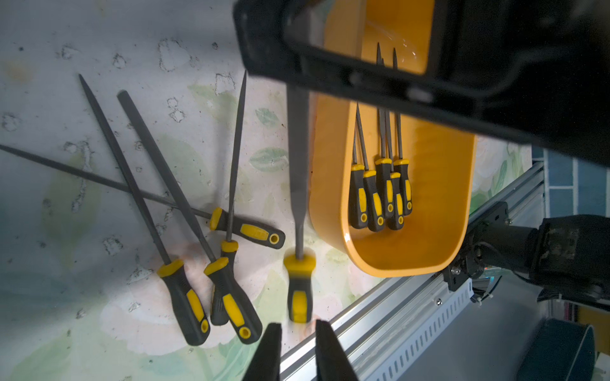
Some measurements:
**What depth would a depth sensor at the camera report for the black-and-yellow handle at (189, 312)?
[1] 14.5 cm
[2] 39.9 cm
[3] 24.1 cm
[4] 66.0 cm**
1

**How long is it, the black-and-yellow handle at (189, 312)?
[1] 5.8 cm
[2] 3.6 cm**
1

